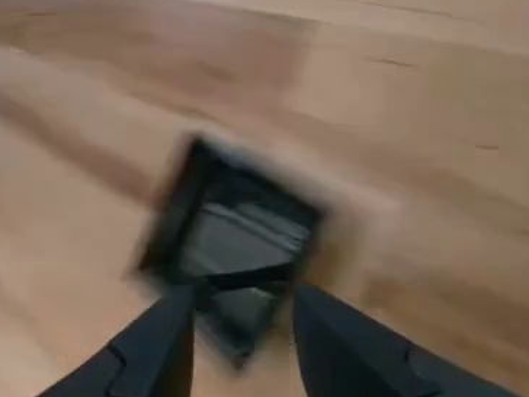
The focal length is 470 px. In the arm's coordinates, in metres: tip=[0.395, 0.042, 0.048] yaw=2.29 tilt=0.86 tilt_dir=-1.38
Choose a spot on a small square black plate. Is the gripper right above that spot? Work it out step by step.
Small square black plate: at (236, 226)
Where the gripper would land: (361, 283)
Gap right in the picture ≈ -0.048 m
Gap up in the picture ≈ 0.018 m
Picture right, in the arm's axes = (cos(yaw), sin(yaw)) = (cos(2.29), sin(2.29)) = (-0.659, 0.752)
Picture up, in the arm's axes = (-sin(yaw), cos(yaw)) = (-0.752, -0.659)
Move = gap right * picture right + gap up * picture up = -0.048 * (-0.659, 0.752) + 0.018 * (-0.752, -0.659) = (0.018, -0.048) m
Target = tip + move = (0.395, 0.042) + (0.018, -0.048) = (0.413, -0.006) m
Distance to move = sqrt(0.018^2 + (-0.048)^2) = 0.051 m
Lined up (within 0.02 m)? 0.051 >= 0.02, so no
